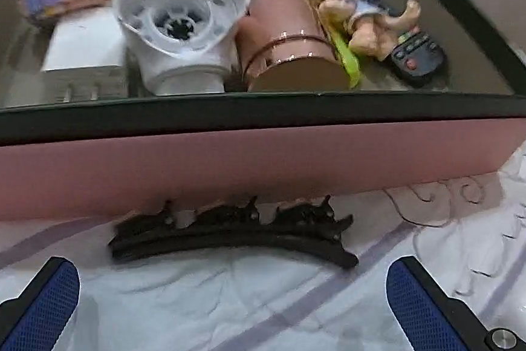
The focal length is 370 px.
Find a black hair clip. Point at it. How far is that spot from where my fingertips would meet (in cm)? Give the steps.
Where the fingertips would meet: pixel (228, 250), depth ≈ 13.1 cm
Black hair clip: pixel (233, 233), depth ≈ 13.2 cm
Forward = object depth - fingertip depth = 13.2 - 13.1 = 0.1 cm
Right of the fingertips ≈ 0.2 cm
Down from the fingertips ≈ -0.6 cm
Distance = √(forward² + right² + down²) = √(0.1² + 0.2² + (-0.6)²) = 0.6 cm
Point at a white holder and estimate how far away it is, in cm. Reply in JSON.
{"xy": [178, 27], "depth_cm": 15.4}
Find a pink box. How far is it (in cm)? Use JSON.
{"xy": [214, 166], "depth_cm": 12.2}
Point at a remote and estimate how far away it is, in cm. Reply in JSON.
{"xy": [417, 54], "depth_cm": 20.4}
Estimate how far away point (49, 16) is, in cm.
16.5
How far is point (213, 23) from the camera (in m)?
0.150
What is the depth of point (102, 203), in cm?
12.8
